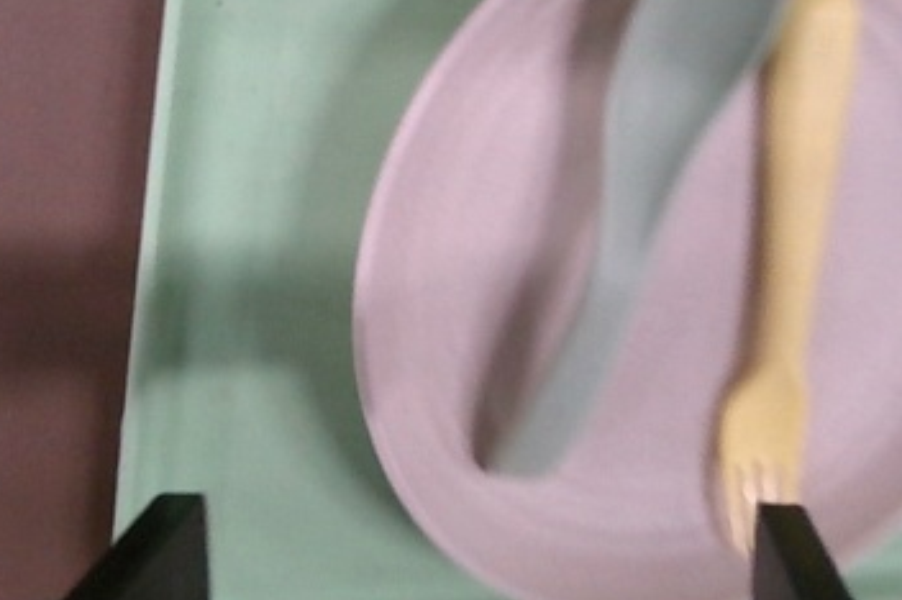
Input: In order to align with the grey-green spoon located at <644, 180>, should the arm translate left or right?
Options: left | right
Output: right
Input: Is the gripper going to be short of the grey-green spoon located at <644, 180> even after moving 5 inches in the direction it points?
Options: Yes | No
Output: No
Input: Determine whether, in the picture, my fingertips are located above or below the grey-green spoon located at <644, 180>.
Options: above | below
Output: below
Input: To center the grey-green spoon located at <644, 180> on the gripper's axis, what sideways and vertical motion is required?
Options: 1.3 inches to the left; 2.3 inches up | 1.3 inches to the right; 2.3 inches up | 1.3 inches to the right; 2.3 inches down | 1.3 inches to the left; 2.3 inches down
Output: 1.3 inches to the right; 2.3 inches up
